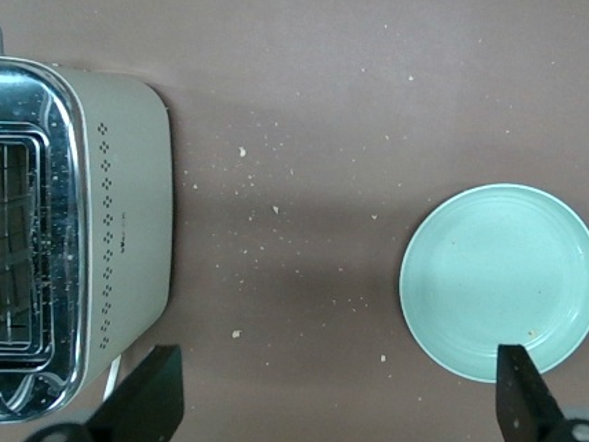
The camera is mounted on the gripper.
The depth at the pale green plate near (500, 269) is 53.5 cm.
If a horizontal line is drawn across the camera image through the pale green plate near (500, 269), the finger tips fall below it.
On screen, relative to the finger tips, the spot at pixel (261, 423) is lower.
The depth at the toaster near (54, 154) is 34.5 cm.
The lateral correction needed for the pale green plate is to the right.
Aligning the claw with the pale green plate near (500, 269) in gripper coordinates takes 13.6 cm right and 8.5 cm down.
